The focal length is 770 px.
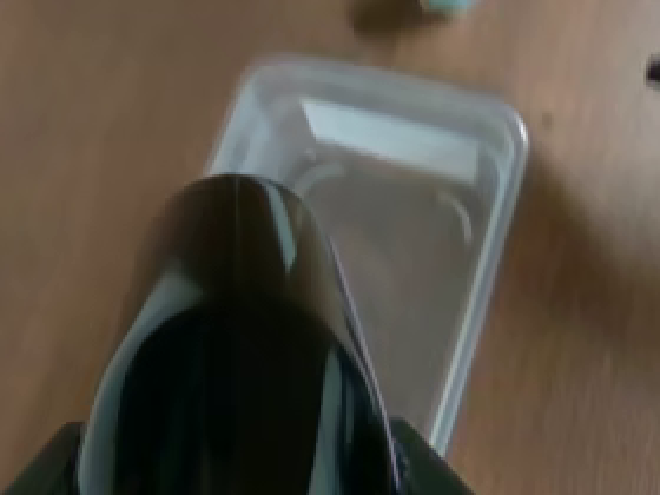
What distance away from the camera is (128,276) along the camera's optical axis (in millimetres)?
457

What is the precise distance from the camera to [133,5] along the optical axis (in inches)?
19.82

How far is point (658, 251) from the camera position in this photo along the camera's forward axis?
0.416 metres

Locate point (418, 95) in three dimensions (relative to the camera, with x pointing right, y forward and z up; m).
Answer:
(0.040, 0.362, 0.072)

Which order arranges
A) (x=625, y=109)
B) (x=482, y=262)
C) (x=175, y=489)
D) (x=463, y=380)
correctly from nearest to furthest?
(x=175, y=489) < (x=482, y=262) < (x=463, y=380) < (x=625, y=109)

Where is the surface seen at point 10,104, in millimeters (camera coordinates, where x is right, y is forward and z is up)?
(-220, 501, 98)

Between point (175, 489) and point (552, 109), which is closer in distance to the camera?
point (175, 489)

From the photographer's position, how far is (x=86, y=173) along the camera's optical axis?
0.479 m

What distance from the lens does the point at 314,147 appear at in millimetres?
450

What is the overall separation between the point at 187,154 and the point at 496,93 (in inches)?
7.41

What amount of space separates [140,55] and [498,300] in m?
0.274

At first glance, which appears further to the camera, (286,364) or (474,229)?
(474,229)

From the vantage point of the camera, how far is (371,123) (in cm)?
39.5

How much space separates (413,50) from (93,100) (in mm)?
211

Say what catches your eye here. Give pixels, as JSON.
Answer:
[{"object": "dark glossy bottle", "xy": [229, 307]}]

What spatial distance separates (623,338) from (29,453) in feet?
1.093

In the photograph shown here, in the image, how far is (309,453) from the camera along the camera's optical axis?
0.247 ft

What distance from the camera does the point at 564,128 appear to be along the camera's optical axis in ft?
1.440
